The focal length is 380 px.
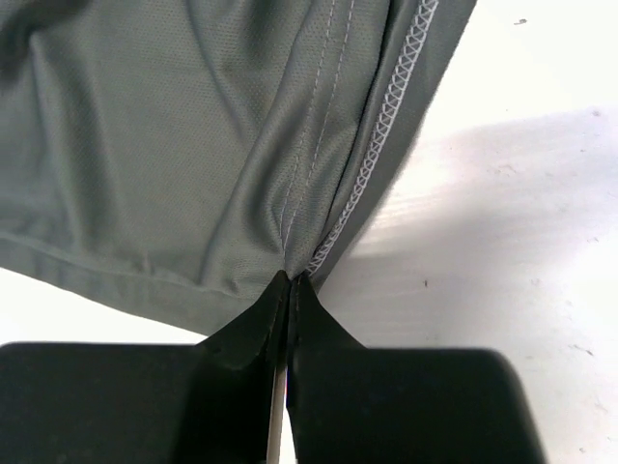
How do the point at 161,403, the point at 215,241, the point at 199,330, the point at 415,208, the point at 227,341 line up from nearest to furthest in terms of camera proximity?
the point at 161,403
the point at 227,341
the point at 415,208
the point at 215,241
the point at 199,330

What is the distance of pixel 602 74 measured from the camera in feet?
0.390

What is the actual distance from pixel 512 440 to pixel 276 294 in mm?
89

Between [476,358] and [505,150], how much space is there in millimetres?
121

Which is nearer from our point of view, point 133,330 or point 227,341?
point 227,341

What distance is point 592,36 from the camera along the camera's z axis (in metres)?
0.116

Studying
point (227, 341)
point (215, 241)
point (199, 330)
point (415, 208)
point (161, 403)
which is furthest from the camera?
point (199, 330)

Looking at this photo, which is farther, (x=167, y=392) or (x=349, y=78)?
(x=349, y=78)

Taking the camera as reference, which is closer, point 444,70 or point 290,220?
point 444,70

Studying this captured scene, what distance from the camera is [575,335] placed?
14.8cm

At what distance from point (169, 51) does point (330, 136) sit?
0.079 metres

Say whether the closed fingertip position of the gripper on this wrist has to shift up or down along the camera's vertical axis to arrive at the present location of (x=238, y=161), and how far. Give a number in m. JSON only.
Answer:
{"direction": "up", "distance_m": 0.049}

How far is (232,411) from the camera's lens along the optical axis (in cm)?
4.9

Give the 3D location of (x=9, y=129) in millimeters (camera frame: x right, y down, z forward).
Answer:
(-150, -54, 187)

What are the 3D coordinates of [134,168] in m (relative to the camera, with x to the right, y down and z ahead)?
(-0.083, -0.033, 0.179)

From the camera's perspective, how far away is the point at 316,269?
6.26 inches

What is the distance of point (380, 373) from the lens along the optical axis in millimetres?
32

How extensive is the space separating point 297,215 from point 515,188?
0.265ft

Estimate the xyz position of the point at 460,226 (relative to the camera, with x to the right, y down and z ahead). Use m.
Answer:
(0.059, -0.004, 0.146)

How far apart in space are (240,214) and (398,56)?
3.34 inches

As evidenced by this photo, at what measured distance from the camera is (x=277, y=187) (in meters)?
0.156

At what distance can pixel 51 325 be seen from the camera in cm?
23.6

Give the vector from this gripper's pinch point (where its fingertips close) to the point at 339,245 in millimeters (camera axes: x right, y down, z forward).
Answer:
(19, -14, 8)

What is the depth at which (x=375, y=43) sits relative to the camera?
0.409 ft

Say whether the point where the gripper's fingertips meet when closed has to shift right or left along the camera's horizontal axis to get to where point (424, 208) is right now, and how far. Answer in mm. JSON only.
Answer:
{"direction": "right", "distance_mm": 51}

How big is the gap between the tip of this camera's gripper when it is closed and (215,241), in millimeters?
47

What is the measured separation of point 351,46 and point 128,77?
102 millimetres
